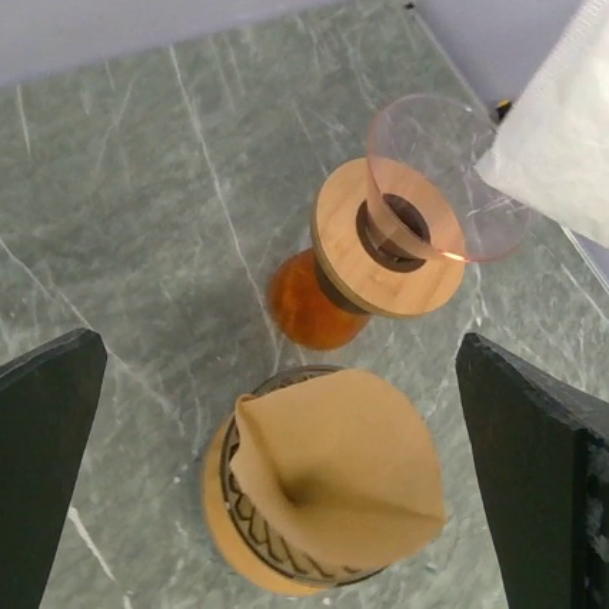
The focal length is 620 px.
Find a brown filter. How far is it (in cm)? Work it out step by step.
Location: (336, 459)
Opposite edges: (312, 380), (362, 567)
Size in pixels = sqrt((362 - 312)^2 + (567 - 380)^2) = 194 px
Physical size ≈ 8.9 cm
Depth = focal length * physical size / size in pixels = 620 * 8.9 / 194 = 28.4 cm
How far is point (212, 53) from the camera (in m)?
0.61
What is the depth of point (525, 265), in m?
0.68
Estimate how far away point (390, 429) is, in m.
0.32
